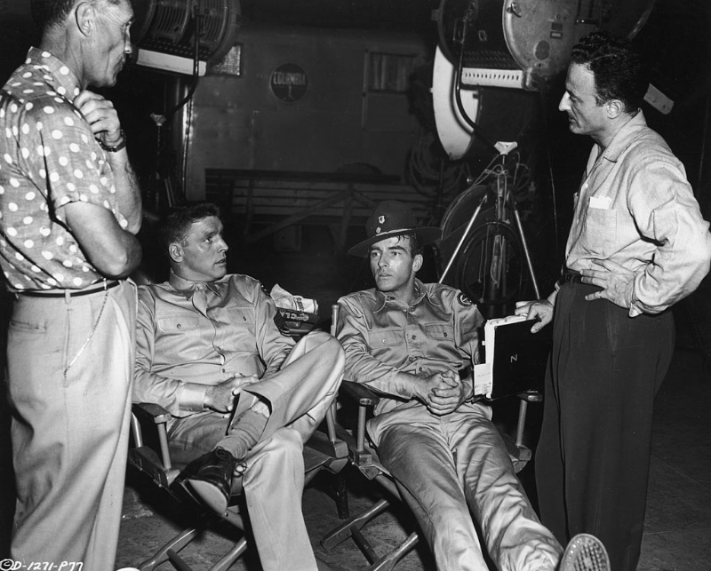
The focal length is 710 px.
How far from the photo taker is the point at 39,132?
6.22ft

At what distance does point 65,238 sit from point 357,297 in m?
1.53

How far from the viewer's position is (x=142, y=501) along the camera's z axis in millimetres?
3543

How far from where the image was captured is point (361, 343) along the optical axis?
10.4ft

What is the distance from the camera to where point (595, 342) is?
2559mm

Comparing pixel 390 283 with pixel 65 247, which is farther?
pixel 390 283

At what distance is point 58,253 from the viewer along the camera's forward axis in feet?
6.58

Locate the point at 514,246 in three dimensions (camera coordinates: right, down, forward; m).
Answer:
(1.30, -0.32, 5.84)

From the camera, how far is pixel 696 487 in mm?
3865

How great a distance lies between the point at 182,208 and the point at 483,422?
5.27ft

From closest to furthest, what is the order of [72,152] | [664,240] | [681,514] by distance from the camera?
[72,152] → [664,240] → [681,514]

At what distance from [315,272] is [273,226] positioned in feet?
2.88

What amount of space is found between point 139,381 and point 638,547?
2019mm

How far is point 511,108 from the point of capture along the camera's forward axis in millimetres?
6352

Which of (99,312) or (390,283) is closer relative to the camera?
(99,312)

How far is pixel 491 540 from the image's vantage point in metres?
2.49

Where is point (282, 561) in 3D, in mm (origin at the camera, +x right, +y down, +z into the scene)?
(-251, 948, 2434)

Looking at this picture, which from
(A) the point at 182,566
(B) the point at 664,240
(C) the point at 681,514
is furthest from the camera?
(C) the point at 681,514

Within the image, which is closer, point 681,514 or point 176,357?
point 176,357

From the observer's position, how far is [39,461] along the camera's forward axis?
209cm

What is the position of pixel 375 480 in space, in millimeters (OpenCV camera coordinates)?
(81, 795, 2885)

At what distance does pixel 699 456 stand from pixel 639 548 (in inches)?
74.4

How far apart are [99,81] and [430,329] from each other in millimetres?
1797
